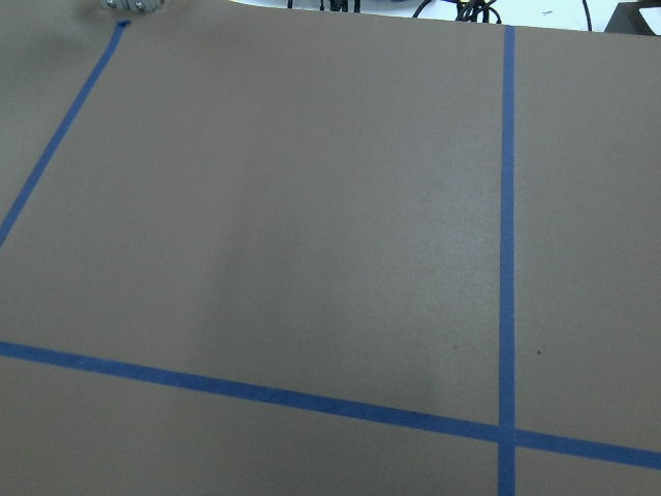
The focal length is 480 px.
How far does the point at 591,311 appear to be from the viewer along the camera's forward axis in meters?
0.333

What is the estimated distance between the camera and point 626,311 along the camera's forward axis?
0.332m

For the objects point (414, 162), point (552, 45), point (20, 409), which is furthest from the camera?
point (552, 45)

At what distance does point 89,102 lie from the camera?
0.454 metres

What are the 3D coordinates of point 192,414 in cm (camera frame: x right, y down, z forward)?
(-9.0, 10.9, 30.9)

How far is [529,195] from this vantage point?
38.2cm

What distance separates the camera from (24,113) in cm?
45.0

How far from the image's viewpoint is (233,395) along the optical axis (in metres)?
0.314

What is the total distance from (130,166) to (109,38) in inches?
7.09

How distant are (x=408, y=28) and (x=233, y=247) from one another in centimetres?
29.7

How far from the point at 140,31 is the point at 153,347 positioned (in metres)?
0.350

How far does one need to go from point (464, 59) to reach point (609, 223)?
20.8cm

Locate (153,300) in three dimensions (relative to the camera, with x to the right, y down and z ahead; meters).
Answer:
(-0.131, 0.039, 0.350)

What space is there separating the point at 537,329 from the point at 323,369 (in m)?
0.149

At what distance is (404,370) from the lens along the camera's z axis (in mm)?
317

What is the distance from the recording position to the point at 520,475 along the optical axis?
0.284 m

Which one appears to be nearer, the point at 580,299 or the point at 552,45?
the point at 580,299

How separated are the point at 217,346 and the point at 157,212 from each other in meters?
0.129

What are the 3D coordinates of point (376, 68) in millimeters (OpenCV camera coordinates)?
(43, -172, 461)

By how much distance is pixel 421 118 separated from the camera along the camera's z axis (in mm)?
427

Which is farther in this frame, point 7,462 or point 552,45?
point 552,45

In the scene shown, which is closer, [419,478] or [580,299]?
[419,478]

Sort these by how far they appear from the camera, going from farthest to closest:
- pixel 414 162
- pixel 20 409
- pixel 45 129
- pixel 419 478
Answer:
pixel 45 129 → pixel 414 162 → pixel 20 409 → pixel 419 478
